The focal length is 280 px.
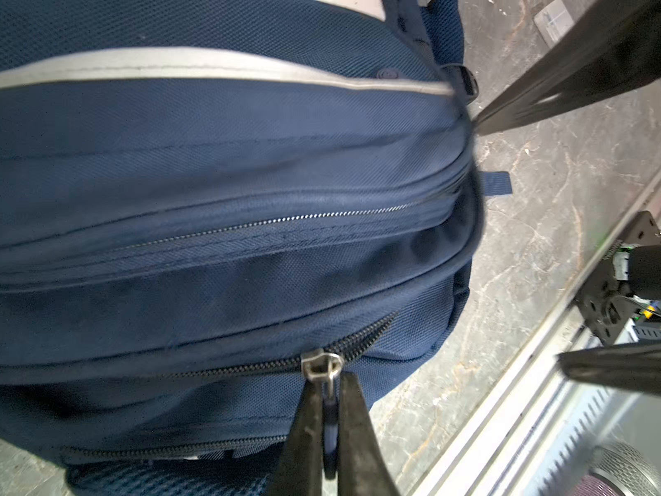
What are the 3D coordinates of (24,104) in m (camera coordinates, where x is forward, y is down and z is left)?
(0.087, -0.043, 0.098)

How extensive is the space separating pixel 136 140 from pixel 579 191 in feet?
1.557

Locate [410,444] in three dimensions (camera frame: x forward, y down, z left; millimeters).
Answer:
(250, 161, -70)

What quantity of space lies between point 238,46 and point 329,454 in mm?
126

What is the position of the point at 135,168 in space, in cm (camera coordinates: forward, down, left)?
(9.0, -2.4, 6.4)

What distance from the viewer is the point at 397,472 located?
24.4 centimetres

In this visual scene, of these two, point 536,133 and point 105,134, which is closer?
point 105,134

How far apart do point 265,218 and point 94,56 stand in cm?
7.6

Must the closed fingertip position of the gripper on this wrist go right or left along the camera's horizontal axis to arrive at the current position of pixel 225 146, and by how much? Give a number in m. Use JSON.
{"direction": "left", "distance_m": 0.036}

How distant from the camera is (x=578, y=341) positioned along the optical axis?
331 mm

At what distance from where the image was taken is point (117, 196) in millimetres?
88

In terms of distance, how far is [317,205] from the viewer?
3.86 inches

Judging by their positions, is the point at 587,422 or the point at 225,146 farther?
the point at 587,422

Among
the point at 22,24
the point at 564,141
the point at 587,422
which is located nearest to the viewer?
the point at 22,24

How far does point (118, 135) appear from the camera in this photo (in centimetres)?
9.0

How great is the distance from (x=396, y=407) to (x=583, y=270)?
0.967 ft

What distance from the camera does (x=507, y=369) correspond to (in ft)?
0.962

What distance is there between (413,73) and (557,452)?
388 millimetres

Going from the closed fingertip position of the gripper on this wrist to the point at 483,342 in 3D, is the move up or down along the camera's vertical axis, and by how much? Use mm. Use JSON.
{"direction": "down", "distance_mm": 43}

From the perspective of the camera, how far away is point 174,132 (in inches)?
3.64

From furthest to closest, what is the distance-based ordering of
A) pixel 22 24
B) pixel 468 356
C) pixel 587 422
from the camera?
pixel 587 422
pixel 468 356
pixel 22 24

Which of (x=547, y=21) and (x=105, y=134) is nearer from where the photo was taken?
(x=105, y=134)

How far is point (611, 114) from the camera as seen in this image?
0.399 m

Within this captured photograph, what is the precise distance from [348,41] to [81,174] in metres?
0.110

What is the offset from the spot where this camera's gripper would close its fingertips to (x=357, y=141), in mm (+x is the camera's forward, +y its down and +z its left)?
(16, -88, -12)

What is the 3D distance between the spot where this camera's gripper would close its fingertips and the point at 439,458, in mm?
231

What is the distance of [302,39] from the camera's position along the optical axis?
0.349ft
